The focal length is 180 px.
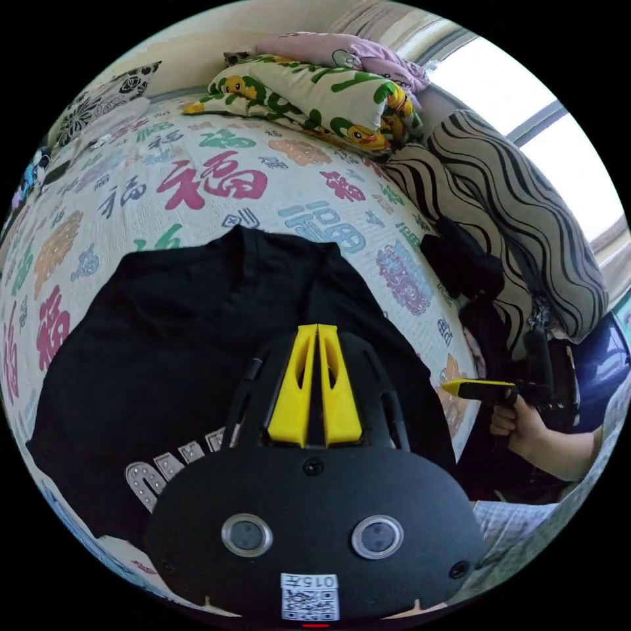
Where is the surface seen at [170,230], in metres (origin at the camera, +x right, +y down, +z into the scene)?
(-0.217, -0.136, 0.198)

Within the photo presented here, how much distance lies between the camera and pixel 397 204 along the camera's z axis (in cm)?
51.7

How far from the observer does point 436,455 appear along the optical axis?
26.5 centimetres

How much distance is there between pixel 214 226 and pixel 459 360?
0.60 meters

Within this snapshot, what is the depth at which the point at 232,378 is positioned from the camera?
0.18m

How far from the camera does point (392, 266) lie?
364mm

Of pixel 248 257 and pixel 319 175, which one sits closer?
pixel 248 257

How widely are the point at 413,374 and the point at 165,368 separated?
35.5cm

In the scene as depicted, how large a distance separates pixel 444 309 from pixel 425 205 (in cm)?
45.4

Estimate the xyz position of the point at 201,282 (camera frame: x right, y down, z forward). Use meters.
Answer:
(-0.143, -0.050, 0.196)

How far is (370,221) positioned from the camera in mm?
391

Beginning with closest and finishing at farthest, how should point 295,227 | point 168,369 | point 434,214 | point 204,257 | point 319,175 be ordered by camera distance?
1. point 168,369
2. point 204,257
3. point 295,227
4. point 319,175
5. point 434,214

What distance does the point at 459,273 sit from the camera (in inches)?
16.38

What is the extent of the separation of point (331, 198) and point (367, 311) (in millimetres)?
275

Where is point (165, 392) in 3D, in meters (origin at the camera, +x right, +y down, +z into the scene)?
(-0.164, 0.075, 0.150)

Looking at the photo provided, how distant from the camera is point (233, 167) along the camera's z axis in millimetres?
281

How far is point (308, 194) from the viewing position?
332 millimetres

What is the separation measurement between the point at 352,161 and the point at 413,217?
0.30m

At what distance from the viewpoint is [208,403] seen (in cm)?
16.7

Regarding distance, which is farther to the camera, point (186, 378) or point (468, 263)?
point (468, 263)

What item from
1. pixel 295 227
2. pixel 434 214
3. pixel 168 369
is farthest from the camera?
pixel 434 214

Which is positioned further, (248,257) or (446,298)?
(446,298)

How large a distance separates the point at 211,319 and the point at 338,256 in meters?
0.21
